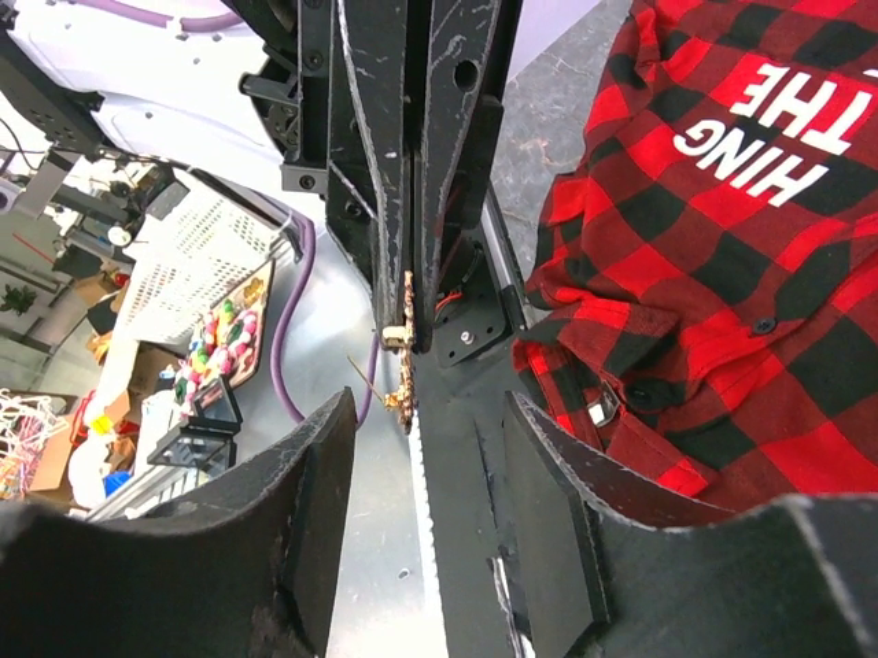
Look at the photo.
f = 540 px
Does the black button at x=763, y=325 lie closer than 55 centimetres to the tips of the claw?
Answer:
yes
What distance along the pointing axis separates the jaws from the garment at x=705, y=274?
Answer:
15.5 centimetres or so.
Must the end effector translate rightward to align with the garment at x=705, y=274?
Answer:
yes
